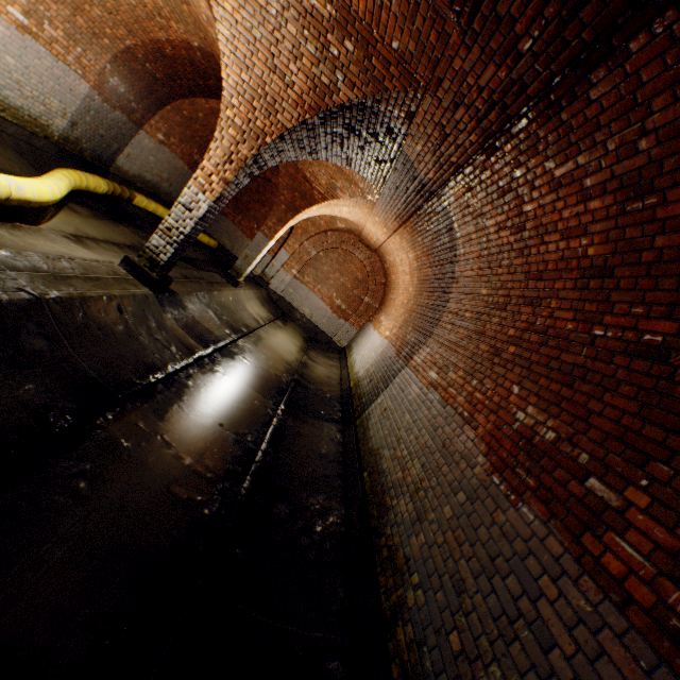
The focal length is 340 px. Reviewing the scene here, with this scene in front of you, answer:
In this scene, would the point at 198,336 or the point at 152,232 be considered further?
the point at 152,232

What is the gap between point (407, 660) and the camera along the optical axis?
246cm

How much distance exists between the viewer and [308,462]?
17.4 ft

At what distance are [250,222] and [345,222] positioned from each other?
498 cm

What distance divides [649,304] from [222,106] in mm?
5875

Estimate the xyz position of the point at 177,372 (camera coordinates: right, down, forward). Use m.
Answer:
(-2.47, 0.49, 5.18)

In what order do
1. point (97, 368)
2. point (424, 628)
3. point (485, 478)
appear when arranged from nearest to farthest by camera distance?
1. point (424, 628)
2. point (485, 478)
3. point (97, 368)

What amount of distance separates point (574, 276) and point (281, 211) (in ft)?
29.0

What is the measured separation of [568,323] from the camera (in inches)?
121

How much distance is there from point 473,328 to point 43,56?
32.3 feet

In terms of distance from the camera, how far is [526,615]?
202 cm

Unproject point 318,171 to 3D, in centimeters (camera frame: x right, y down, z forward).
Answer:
(-59, -454, 917)

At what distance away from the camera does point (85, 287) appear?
4.34 meters

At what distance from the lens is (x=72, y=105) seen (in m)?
8.02

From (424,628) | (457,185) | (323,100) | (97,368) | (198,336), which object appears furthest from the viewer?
(198,336)

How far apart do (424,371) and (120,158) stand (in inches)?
435

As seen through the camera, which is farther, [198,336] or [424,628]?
[198,336]

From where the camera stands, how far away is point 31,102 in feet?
23.8

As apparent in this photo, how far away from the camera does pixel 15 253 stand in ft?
12.7

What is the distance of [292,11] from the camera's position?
402cm

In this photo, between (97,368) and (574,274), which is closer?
(574,274)

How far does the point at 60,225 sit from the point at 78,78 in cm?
393

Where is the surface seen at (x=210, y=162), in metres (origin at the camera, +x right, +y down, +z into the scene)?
(-2.07, -2.86, 5.46)
